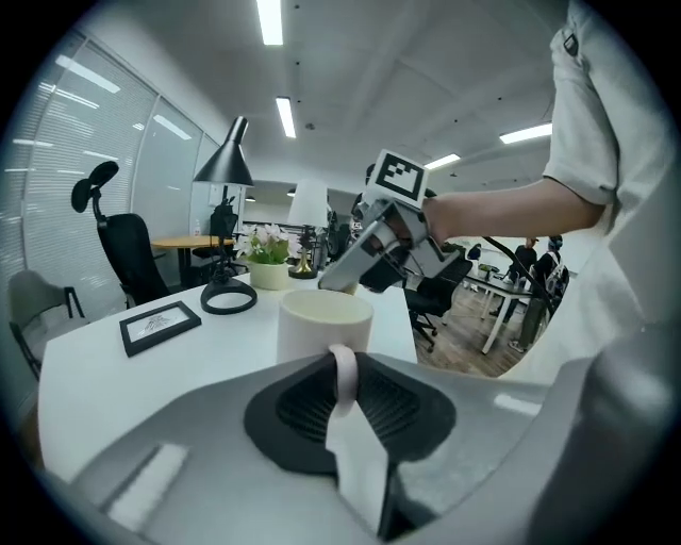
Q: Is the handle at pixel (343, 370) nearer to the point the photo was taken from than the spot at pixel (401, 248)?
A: yes
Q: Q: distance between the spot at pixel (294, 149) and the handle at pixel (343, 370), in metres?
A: 4.456 metres
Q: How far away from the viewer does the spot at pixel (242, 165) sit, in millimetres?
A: 276 millimetres
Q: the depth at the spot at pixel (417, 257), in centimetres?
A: 18.5 centimetres
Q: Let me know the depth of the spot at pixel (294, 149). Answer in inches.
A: 124.7 inches
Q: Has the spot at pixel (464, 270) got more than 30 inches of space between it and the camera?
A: yes
